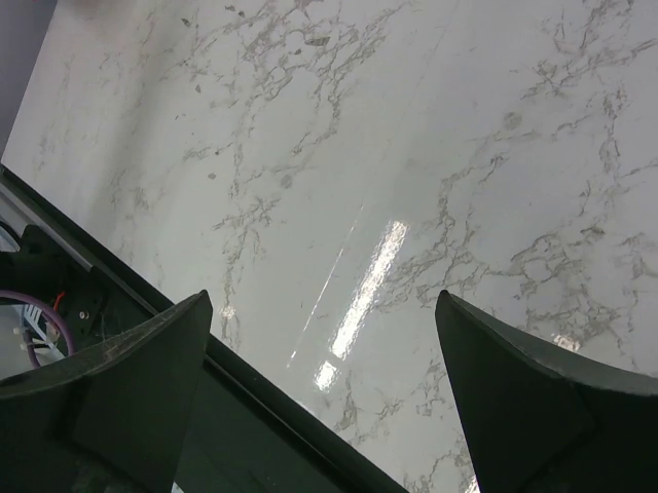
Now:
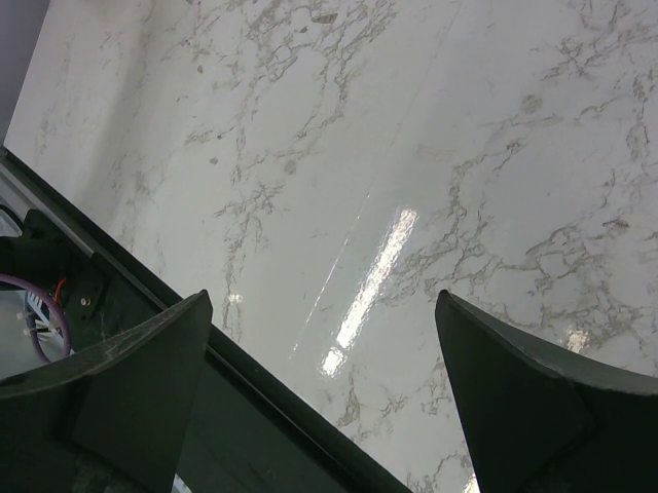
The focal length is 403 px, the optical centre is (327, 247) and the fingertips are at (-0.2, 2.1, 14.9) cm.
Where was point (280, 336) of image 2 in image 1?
[278, 344]
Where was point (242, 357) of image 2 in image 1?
[240, 366]
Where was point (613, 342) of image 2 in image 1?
[593, 341]
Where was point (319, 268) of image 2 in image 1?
[315, 278]
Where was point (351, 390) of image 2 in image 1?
[348, 395]
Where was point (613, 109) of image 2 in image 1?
[586, 125]
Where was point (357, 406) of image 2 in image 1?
[354, 410]
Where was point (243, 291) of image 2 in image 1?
[241, 301]
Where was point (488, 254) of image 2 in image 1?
[476, 261]
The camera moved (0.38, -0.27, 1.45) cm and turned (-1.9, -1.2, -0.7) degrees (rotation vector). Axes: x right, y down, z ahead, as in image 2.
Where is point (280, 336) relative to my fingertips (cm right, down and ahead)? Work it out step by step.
In image 1: (278, 344)
Lens distortion: small
Corrected for the turn = (278, 344) rotated by (1.9, 1.2, 0.7) degrees = (286, 329)
Shift in y = 329 - 336 = -7 px, too small to triangulate
Depth by eye ≈ 35.2 cm
Right of the camera = (x - centre x) · depth / focal length = (280 - 327) · 35.2 / 403 = -4.1 cm
Down from the camera = (y - centre y) · depth / focal length = (336 - 247) · 35.2 / 403 = 7.8 cm
From the fingertips = (right, down, depth) - fingertips = (-4.1, 7.8, 35.2) - (-0.2, 2.1, 14.9) = (-3.9, 5.7, 20.3) cm
Between the fingers? no
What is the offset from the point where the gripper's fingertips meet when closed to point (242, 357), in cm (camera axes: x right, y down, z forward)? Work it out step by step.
In image 1: (240, 366)
Lens distortion: small
Corrected for the turn = (240, 366) rotated by (1.9, 1.2, 0.7) degrees = (248, 350)
Shift in y = 350 - 357 = -7 px, too small to triangulate
Depth by eye ≈ 37.4 cm
Right of the camera = (x - centre x) · depth / focal length = (242 - 327) · 37.4 / 403 = -7.9 cm
Down from the camera = (y - centre y) · depth / focal length = (357 - 247) · 37.4 / 403 = 10.2 cm
From the fingertips = (right, down, depth) - fingertips = (-7.9, 10.2, 37.4) - (-0.2, 2.1, 14.9) = (-7.7, 8.1, 22.5) cm
Between the fingers? no
